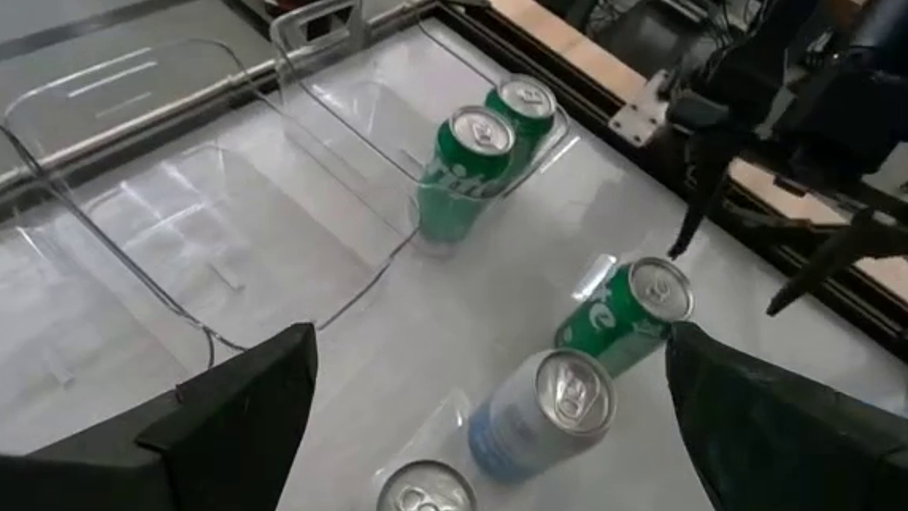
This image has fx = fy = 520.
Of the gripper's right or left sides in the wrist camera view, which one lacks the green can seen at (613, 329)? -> Left
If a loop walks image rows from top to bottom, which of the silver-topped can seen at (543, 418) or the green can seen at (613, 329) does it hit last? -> The silver-topped can
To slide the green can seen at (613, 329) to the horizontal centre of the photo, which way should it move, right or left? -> Left
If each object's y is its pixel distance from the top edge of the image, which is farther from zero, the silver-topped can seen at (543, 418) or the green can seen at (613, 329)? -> The silver-topped can
